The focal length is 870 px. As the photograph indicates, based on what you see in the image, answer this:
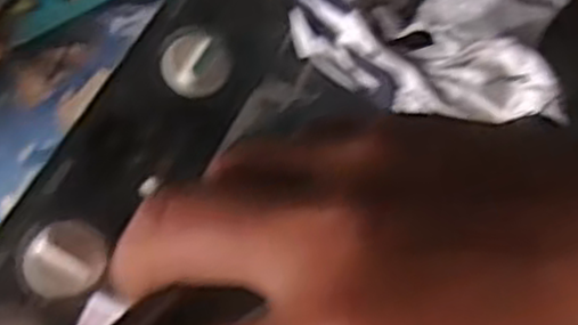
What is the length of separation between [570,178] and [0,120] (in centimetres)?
195.1

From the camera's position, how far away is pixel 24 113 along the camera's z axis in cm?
200.6

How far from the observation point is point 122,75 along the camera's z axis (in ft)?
2.776

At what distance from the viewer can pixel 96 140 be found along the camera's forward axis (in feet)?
2.729

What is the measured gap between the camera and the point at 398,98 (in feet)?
2.731

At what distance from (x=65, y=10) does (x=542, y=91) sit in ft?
4.502

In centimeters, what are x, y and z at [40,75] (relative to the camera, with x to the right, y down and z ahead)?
(-54.5, -19.7, 203.0)

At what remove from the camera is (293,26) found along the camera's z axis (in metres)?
0.893

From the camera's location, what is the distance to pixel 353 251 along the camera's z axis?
17.3cm

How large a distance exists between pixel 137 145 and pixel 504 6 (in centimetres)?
37.9

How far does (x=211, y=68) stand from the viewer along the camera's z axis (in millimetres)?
881

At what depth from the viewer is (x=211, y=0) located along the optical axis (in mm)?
904

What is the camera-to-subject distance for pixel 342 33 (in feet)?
2.754

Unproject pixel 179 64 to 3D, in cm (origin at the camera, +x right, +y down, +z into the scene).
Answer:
(-10.4, -9.6, 86.4)

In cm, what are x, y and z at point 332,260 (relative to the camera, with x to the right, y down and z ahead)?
(0.9, 1.9, 17.4)

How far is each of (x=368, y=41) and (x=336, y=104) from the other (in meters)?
0.087

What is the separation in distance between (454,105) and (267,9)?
23.0 centimetres
